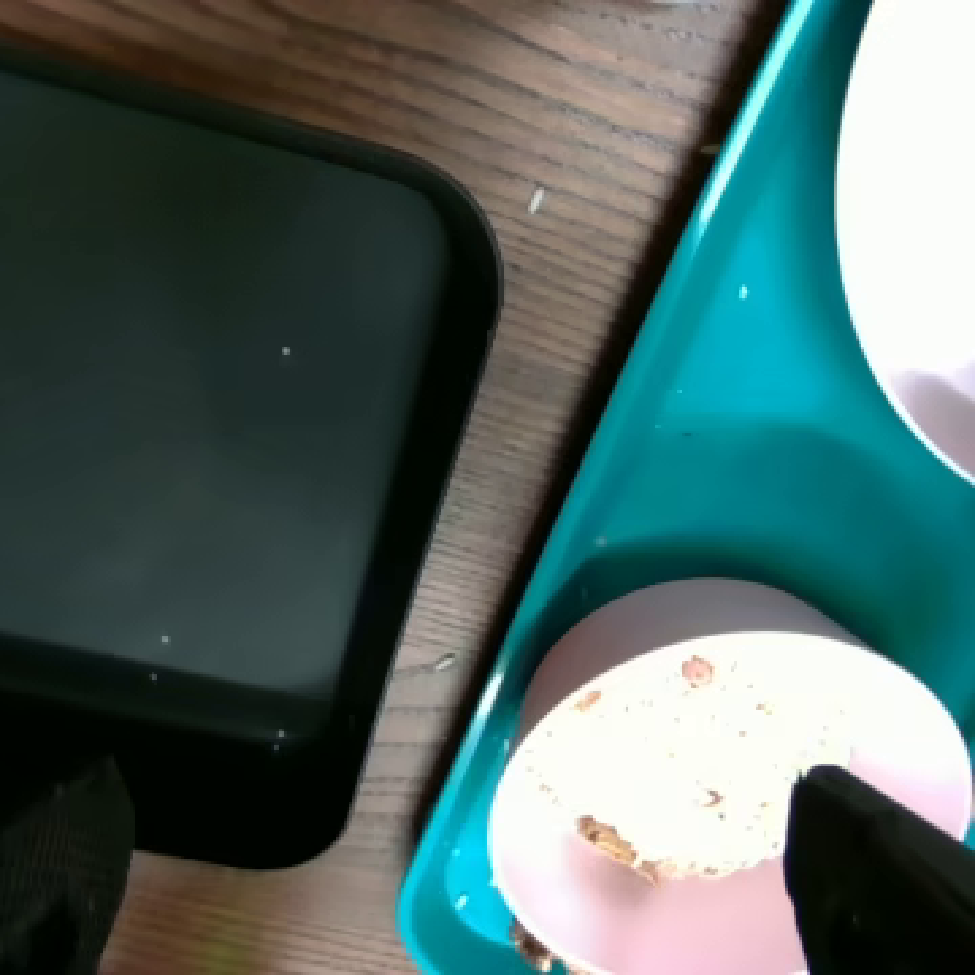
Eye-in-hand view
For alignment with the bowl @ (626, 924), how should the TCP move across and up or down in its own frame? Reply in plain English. 1.9 inches to the right and 5.9 inches down to line up with the bowl @ (626, 924).
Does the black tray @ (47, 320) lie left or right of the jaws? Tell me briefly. Left.
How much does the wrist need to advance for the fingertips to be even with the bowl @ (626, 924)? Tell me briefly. Estimated 3.9 inches.
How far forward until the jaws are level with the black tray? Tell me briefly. That'd be 5.3 inches.
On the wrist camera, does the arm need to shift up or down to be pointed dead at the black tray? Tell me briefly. Nudge it up.
